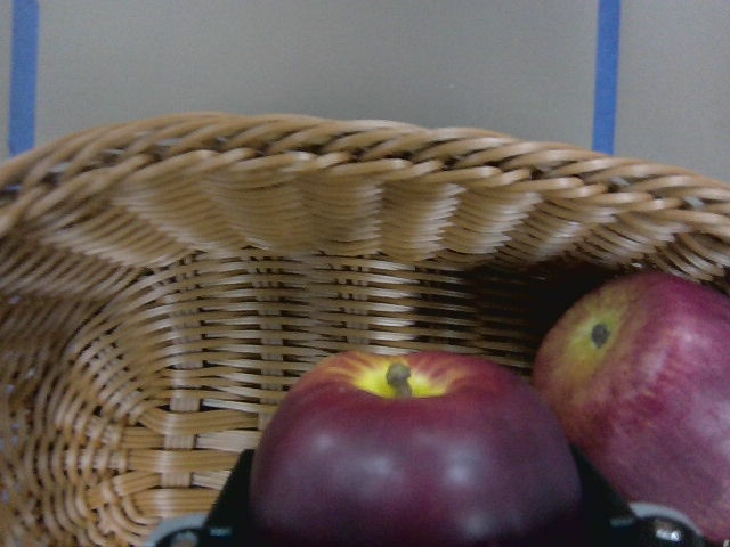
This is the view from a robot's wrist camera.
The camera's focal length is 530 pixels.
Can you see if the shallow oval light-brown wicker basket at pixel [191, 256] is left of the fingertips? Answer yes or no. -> yes
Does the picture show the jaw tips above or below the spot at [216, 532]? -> The jaw tips appear above the spot at [216, 532] in the picture.
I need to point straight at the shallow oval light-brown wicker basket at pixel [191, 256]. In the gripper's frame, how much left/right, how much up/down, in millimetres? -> You'd move 76 mm to the left and 60 mm up.
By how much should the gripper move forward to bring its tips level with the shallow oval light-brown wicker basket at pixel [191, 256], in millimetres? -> 39 mm in the pointing direction.
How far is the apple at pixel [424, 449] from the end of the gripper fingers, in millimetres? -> Distance is 33 mm.
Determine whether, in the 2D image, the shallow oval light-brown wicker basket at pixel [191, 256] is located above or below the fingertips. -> In the 2D image, the shallow oval light-brown wicker basket at pixel [191, 256] is above the fingertips.
